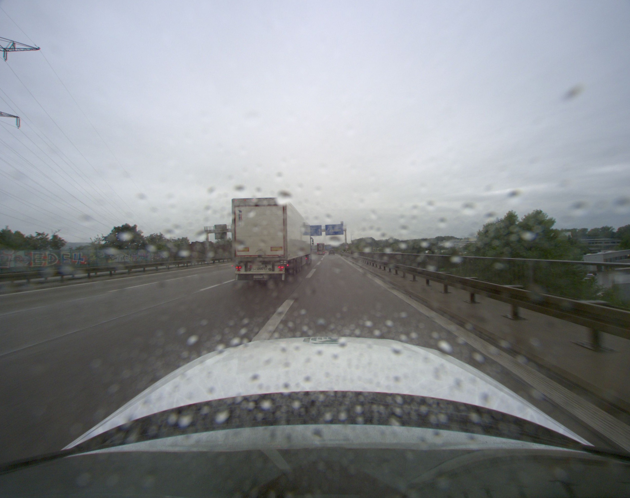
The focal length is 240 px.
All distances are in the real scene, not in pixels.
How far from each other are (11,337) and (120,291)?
5.47 m

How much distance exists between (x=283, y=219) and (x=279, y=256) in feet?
5.21

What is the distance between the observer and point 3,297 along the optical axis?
9.01 m

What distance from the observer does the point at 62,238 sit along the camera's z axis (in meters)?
36.9

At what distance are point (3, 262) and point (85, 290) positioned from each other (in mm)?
26871

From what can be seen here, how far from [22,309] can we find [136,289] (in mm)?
3482

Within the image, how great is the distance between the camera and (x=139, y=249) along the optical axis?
155 ft

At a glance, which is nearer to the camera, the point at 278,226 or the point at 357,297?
the point at 357,297

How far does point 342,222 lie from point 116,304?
7247 cm

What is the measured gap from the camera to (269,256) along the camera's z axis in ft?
32.7

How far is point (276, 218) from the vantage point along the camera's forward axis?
988 cm

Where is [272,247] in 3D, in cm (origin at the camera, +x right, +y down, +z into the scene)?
(-200, -1, 992)

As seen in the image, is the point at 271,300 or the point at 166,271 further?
the point at 166,271

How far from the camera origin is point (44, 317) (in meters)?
5.83

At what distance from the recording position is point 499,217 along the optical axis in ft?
99.6

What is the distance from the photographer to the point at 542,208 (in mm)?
27203

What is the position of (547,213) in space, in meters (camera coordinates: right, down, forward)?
(28.22, -4.22, 29.19)

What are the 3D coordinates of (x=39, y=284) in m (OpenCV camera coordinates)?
(-13.84, 1.80, 11.68)

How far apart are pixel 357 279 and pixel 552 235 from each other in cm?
2808

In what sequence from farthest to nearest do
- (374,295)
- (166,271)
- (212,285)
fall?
1. (166,271)
2. (212,285)
3. (374,295)

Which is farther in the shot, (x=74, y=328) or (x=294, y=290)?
(x=294, y=290)

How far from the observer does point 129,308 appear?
6551 mm

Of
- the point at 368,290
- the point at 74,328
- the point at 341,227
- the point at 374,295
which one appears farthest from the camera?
the point at 341,227
